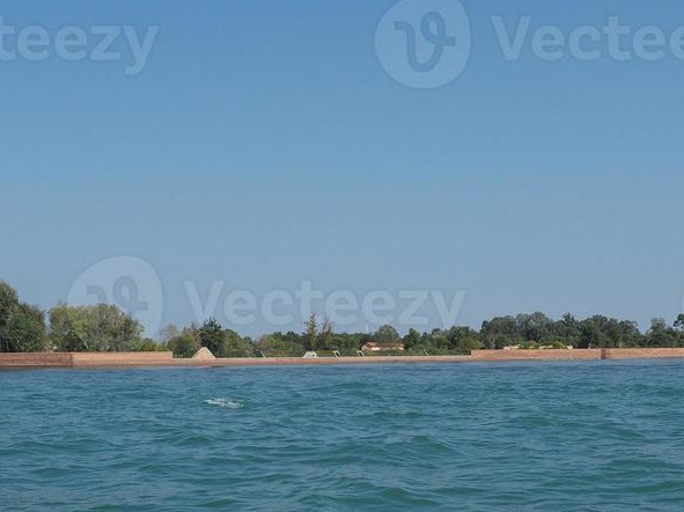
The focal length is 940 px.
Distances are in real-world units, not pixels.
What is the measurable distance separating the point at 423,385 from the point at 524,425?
102 ft

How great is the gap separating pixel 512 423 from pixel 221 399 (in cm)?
1908

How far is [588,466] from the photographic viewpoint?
51.7 feet

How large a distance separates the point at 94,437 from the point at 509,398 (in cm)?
2197

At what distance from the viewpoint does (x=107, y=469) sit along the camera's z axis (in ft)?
54.1

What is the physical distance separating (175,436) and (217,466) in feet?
21.1

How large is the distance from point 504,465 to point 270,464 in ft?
13.9

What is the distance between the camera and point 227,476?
1538cm

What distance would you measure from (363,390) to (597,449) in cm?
3196

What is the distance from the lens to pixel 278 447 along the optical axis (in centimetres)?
1988

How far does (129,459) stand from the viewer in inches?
709

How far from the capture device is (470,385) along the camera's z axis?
55.9 metres

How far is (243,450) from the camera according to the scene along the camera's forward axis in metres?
19.5

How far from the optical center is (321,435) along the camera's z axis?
22.8 m

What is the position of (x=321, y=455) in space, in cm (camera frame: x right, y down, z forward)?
(-40, 395, 1816)

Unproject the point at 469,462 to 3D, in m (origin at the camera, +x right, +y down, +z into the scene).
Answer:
(2.34, 3.82, 16.83)

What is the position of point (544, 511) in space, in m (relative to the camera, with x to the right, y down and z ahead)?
(2.56, 3.24, 11.48)

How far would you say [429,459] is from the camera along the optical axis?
17346 mm
